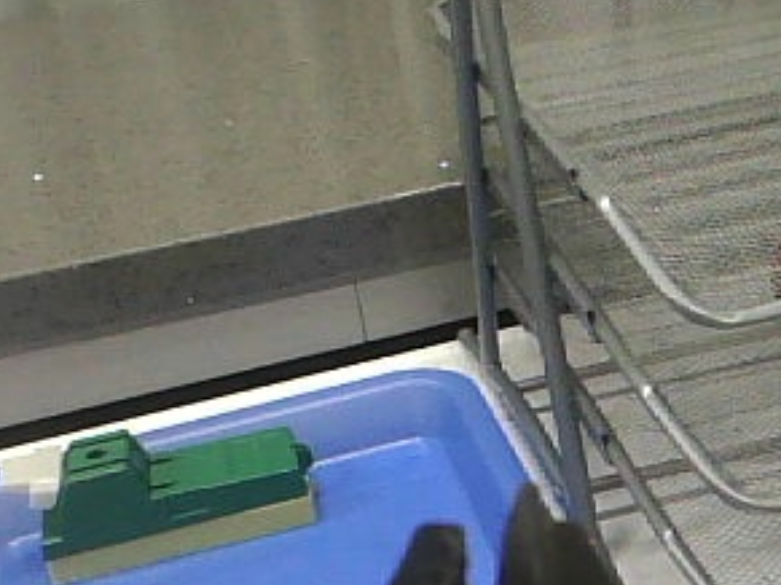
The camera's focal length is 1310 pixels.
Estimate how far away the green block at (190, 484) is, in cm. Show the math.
Physical size ≈ 11.6 cm
Edge pixels: (48, 516), (310, 458)
Size in pixels = √((310 − 48)² + (516 − 458)²) = 268 px
Distance from the camera = focal length × physical size ÷ size in pixels = 1310 × 11.6 ÷ 268 = 56.7 cm
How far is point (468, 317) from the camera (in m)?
0.762
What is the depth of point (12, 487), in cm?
57.8
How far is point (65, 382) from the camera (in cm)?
71.0
